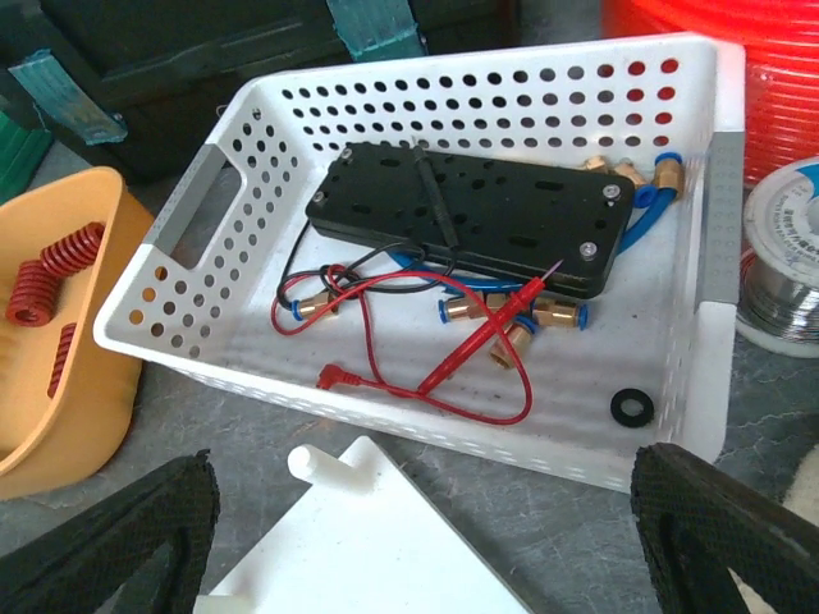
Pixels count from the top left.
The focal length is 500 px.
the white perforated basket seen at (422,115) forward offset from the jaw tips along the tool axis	0.267 m
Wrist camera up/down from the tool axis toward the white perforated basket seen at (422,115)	Up
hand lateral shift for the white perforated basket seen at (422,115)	0.005 m to the right
